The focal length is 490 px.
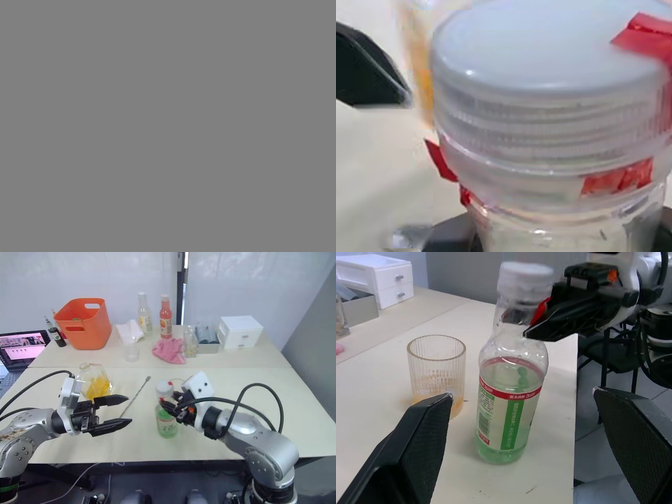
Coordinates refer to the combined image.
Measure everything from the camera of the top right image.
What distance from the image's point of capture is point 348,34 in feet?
0.578

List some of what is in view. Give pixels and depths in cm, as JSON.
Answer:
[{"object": "cap", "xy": [549, 77], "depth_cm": 6.3}]

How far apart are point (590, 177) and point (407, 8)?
0.289m

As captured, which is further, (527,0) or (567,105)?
(527,0)

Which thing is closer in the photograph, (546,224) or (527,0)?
(546,224)

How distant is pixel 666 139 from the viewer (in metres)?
0.065

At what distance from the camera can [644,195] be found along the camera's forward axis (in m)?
0.067

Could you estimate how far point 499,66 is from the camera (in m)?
0.067

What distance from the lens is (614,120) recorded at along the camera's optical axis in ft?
0.201

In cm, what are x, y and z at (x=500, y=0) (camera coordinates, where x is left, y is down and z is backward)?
(0.1, -2.3, -9.2)

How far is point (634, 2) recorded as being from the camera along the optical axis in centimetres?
8.5

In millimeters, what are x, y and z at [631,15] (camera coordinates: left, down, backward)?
(-20, -17, -79)

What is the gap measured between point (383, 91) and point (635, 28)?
11.8 cm

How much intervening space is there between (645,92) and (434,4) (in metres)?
0.280

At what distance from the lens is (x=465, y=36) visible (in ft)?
0.254

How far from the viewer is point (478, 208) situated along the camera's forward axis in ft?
0.245
